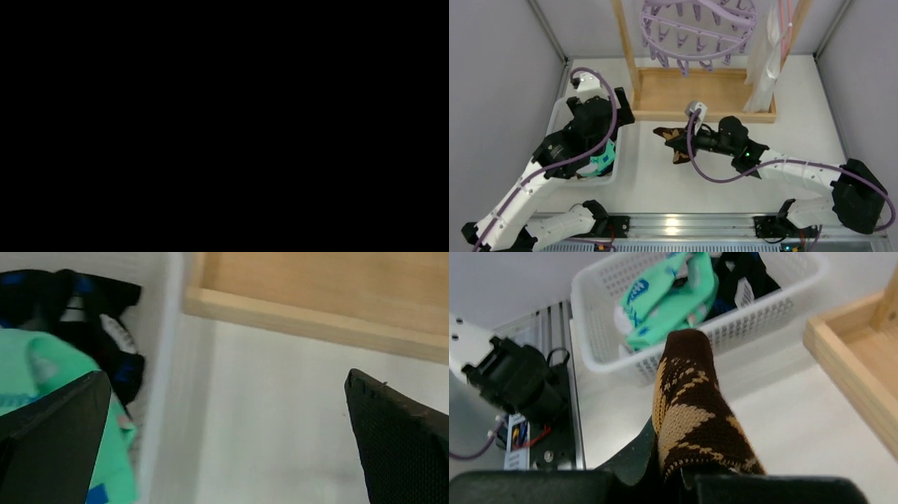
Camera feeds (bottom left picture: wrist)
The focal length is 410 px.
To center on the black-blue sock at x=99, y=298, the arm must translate left.
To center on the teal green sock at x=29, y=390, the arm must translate left.
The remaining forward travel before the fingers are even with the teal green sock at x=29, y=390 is 3.3 in.
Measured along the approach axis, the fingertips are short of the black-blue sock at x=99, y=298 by 7.1 in.
